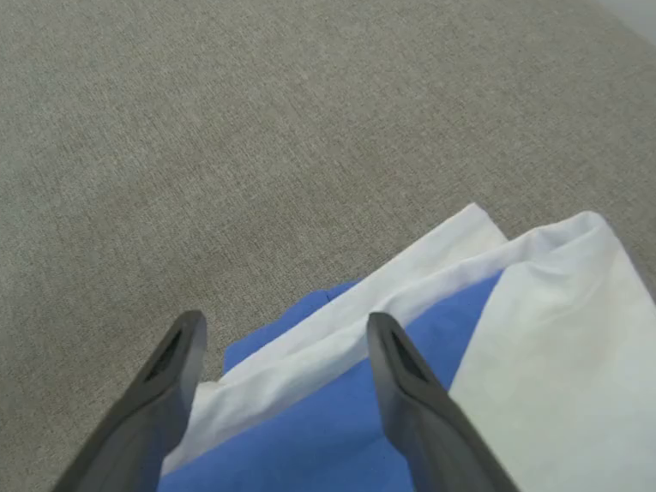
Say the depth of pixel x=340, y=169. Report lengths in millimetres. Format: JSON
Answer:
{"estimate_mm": 219}
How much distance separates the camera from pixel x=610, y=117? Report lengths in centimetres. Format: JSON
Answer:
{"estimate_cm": 24.7}
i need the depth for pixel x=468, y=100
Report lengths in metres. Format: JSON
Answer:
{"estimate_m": 0.243}
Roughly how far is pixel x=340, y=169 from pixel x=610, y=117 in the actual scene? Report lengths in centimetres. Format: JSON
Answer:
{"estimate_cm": 15.3}
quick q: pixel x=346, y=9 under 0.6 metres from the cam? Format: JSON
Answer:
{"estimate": true}
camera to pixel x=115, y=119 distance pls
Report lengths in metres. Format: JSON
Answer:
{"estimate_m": 0.238}
